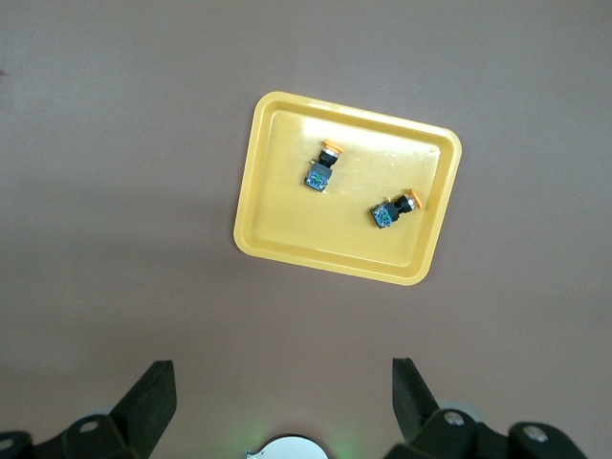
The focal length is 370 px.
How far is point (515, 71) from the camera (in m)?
0.584
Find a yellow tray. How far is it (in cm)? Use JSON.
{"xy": [294, 224], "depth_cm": 63.7}
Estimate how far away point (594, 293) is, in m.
0.663
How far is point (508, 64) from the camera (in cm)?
58.2
